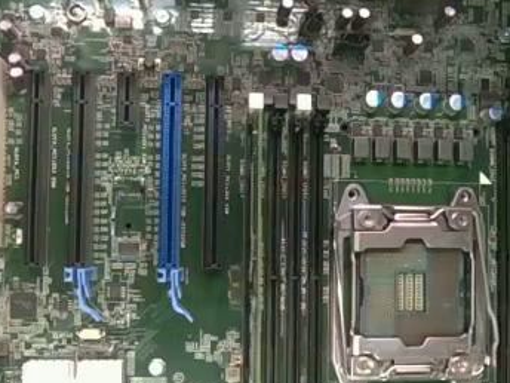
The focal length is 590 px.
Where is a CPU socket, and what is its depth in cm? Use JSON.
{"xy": [411, 308], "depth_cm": 28.5}
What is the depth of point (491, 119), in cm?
28.8
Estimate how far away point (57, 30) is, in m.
0.28
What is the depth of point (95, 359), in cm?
27.1
